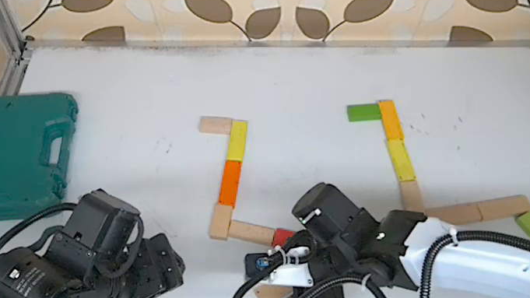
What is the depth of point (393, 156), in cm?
104.2
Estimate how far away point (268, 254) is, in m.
0.736
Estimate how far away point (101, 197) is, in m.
0.572
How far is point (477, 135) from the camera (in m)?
1.083
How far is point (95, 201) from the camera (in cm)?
56.4
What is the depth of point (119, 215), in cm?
57.7
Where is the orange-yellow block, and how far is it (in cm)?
(389, 112), 110.1 cm
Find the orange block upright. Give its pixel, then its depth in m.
(228, 191), 1.006 m
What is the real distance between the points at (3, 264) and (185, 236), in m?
0.459
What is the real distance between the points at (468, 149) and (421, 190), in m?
0.134
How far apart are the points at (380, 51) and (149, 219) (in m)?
0.592
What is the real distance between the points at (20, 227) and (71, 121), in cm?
38.7
